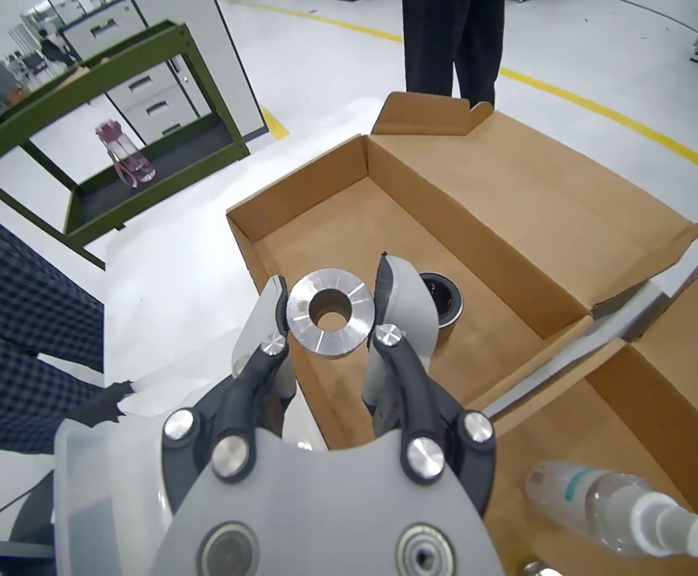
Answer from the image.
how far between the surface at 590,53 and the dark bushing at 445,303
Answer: distance from the surface at 590,53 to the dark bushing at 445,303 is roughly 259.3 cm
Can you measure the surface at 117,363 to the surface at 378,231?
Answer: The actual distance between the surface at 117,363 and the surface at 378,231 is close to 38.8 cm.
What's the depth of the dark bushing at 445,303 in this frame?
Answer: Looking through the camera, the dark bushing at 445,303 is about 21.2 cm away.
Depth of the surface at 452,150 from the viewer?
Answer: The camera is separated from the surface at 452,150 by 34.6 cm.
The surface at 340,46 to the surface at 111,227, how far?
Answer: The surface at 340,46 and the surface at 111,227 sit about 262.6 cm from each other.
